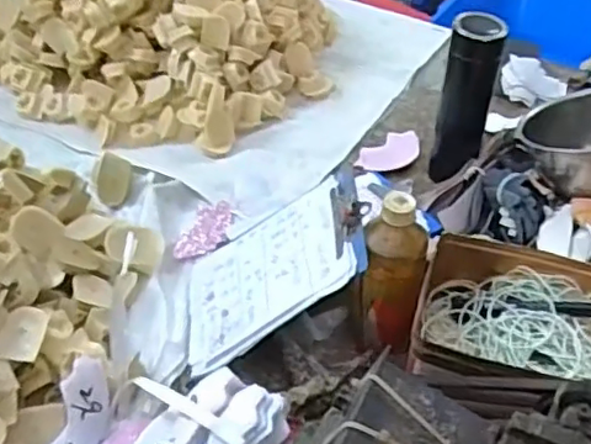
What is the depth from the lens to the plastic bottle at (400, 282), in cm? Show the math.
Opposite edges: (399, 190), (392, 351)
Real size across the view ≈ 15.5 cm
Size in pixels = √((399 - 392)² + (351 - 190)²) = 161 px
Focal length ≈ 700 px
Depth = focal length × real size / size in pixels = 700 × 15.5 / 161 = 67.4 cm
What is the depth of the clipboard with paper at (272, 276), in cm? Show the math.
Opposite edges: (339, 175), (192, 378)
Real size across the view ≈ 25.6 cm
Size in pixels = √((339 - 192)² + (378 - 175)²) = 251 px
Depth = focal length × real size / size in pixels = 700 × 25.6 / 251 = 71.4 cm
